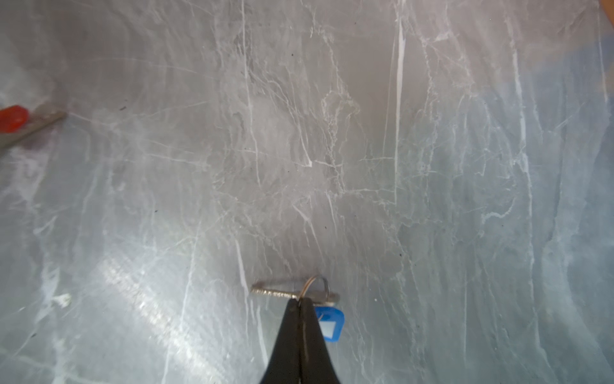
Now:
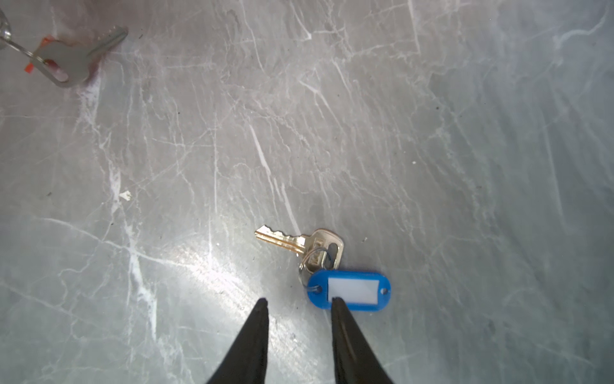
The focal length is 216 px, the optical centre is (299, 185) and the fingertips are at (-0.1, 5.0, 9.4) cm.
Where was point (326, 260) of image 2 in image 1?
out of view
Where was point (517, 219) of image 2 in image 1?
[438, 354]
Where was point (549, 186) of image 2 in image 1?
[461, 330]
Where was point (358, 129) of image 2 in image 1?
[336, 262]
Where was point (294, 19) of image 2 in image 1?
[299, 143]
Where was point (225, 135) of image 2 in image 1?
[207, 247]
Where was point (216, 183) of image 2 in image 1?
[186, 297]
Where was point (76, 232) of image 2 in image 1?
out of view
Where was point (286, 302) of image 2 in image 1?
out of view
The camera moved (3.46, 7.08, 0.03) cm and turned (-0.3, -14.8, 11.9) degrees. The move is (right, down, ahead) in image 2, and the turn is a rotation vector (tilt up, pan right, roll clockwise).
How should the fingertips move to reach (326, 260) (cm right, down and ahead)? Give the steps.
Same point in image 1: out of view, so can't triangulate
Depth ≈ 13.0 cm
Right of the camera ≈ 1.6 cm
Down from the camera ≈ 4.2 cm
From the fingertips = (right, down, depth) − fingertips = (1.6, 4.2, 13.0) − (-0.1, 5.0, 9.4) = (1.7, -0.8, 3.6) cm
Is that point where the fingertips would close? no
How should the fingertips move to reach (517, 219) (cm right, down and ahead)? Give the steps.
Same point in image 1: (438, 354)
Lens distortion: small, but non-square pixels can throw off triangulation
Depth ≈ 12.6 cm
Right of the camera = (x − centre x) × depth ÷ focal length = (517 − 299) × 12.6 ÷ 216 = 12.7 cm
Down from the camera = (y − centre y) × depth ÷ focal length = (219 − 185) × 12.6 ÷ 216 = 2.0 cm
From the fingertips = (right, down, depth) − fingertips = (12.7, 2.0, 12.6) − (-0.1, 5.0, 9.4) = (12.8, -3.0, 3.2) cm
Is that point where the fingertips would close? no
